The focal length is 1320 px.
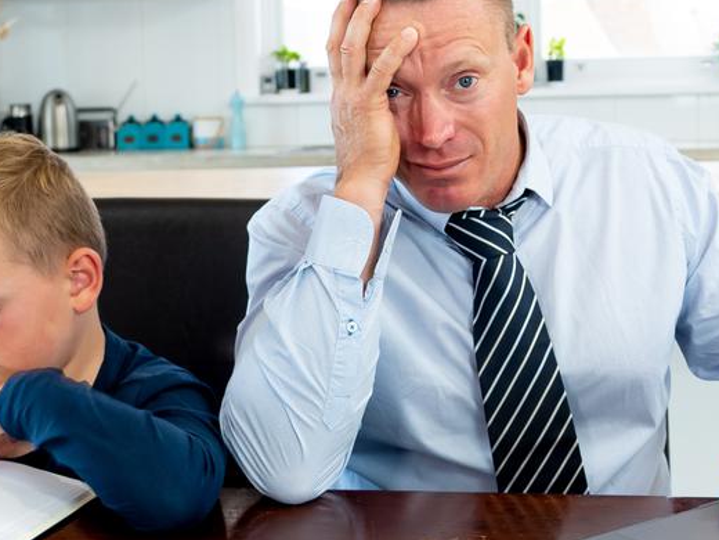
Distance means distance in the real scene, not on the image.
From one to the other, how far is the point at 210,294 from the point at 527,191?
403 mm

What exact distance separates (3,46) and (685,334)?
165 inches

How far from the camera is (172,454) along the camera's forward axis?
3.75ft

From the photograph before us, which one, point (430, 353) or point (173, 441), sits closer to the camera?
point (173, 441)

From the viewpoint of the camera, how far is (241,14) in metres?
5.09

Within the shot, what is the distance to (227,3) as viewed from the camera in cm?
510

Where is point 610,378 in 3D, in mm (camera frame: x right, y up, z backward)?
(291, -126, -1517)

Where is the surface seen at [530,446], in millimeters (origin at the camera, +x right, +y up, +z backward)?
(189, -195, -1450)

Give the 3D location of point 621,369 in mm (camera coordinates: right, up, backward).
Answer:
(304, -115, -1515)

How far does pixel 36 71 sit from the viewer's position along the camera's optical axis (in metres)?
5.25

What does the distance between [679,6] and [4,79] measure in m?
2.65

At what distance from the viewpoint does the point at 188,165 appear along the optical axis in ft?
15.4

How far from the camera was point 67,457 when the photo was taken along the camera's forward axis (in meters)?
1.16

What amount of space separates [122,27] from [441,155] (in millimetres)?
3952

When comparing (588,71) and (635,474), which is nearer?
(635,474)

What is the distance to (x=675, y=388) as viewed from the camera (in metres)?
2.51

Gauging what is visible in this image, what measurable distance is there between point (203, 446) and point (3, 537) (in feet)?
0.64

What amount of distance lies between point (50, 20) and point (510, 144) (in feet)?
13.2

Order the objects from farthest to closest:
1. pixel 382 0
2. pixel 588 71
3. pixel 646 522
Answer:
pixel 588 71 → pixel 382 0 → pixel 646 522

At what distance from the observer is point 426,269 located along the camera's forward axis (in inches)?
59.8

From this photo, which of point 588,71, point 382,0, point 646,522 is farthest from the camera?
point 588,71

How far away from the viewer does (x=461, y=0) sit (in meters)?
1.41
